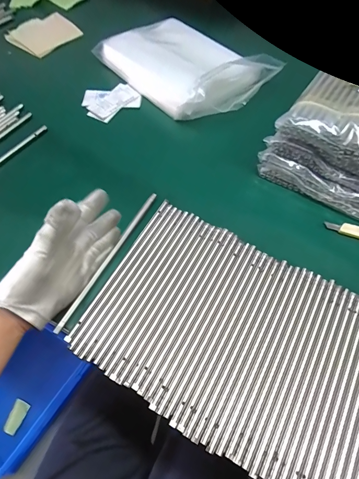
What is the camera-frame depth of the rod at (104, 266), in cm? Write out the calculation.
Edges: (155, 194), (55, 333)
Real size across the view ≈ 21.3 cm
Size in the image = √((155 - 55)² + (333 - 194)²) = 171 px
Focal length ≈ 320 px
Depth = focal length × real size / size in the image = 320 × 21.3 / 171 = 39.9 cm
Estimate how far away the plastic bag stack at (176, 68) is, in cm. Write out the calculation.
Edges: (102, 40), (249, 98)
Real size across the view ≈ 26.8 cm
Size in the image = √((249 - 102)² + (98 - 40)²) = 158 px
Depth = focal length × real size / size in the image = 320 × 26.8 / 158 = 54.3 cm
